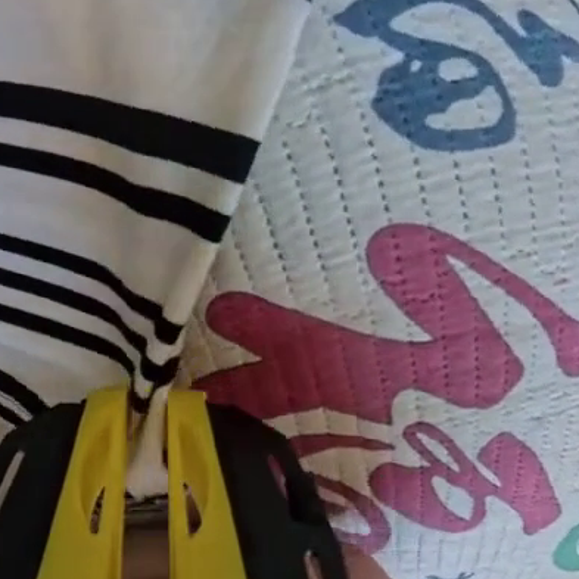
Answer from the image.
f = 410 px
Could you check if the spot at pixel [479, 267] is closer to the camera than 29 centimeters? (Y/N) Y
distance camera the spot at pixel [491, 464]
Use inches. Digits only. 6.6
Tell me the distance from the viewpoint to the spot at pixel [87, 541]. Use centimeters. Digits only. 5.7
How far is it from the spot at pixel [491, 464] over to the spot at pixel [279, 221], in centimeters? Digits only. 13.6
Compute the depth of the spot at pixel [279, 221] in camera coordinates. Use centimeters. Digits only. 13.0
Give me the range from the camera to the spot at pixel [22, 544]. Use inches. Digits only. 2.0
